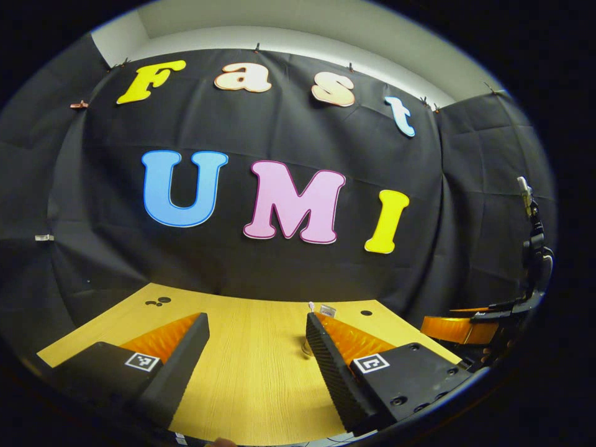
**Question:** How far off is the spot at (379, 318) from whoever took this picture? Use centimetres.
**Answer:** Approximately 70.1 centimeters

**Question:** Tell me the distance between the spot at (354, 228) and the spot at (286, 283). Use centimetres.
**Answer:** Approximately 36.8 centimeters

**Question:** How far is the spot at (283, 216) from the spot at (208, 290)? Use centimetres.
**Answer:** Approximately 47.0 centimeters

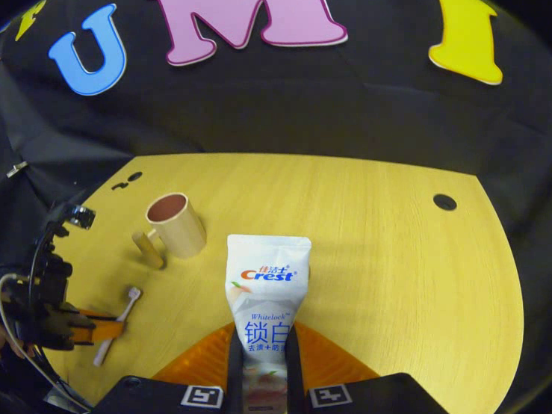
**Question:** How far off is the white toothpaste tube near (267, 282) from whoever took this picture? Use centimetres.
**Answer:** Approximately 12.5 centimeters

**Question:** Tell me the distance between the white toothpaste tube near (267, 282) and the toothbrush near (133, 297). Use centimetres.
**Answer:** Approximately 33.1 centimeters

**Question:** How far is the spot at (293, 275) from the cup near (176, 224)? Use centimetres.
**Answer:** Approximately 27.5 centimeters

